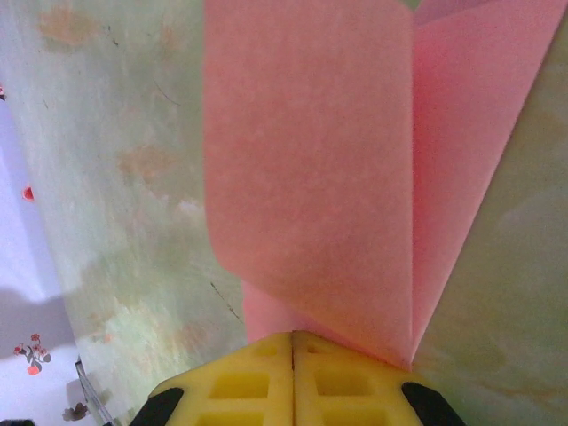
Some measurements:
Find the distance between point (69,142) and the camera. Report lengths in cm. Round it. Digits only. 25
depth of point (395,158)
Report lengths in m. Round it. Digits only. 0.06
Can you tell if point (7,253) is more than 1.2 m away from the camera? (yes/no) no
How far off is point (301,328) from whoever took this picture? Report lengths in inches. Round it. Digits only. 4
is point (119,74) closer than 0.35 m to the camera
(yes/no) yes
